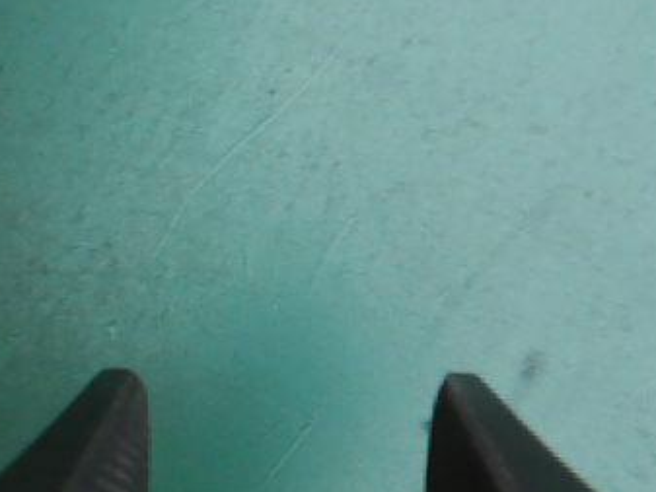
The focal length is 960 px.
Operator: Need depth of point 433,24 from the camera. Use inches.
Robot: The depth is 12 in.
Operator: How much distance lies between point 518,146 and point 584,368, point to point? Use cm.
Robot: Just about 7 cm.
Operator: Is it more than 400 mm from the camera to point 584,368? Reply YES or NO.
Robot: NO
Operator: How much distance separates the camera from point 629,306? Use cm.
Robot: It's about 31 cm away.
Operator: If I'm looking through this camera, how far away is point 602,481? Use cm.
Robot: Approximately 30 cm.
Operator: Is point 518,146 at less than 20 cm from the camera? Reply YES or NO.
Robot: NO
